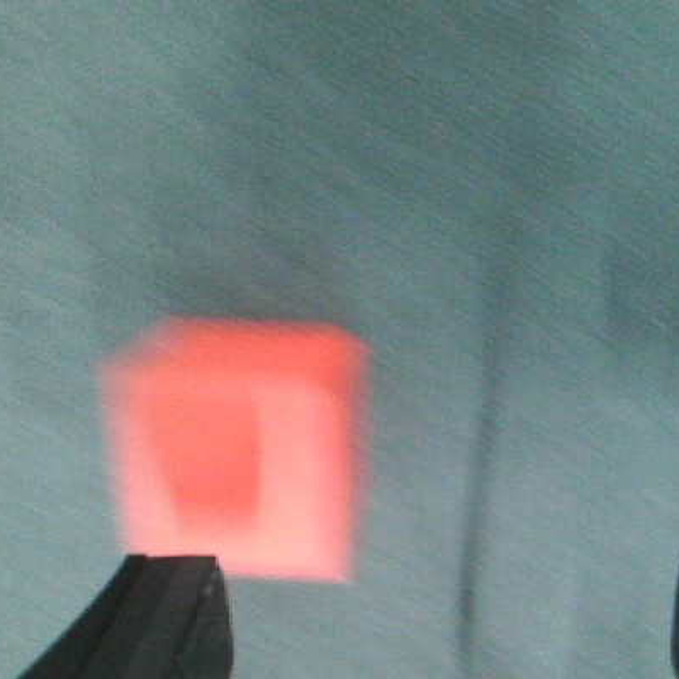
How much jaw opening does the magnetic block located at [235, 420] require? Write numbers in words.
five centimetres
Tell me the distance from the camera to the magnetic block located at [235, 420]. Write numbers in words.
sixteen centimetres
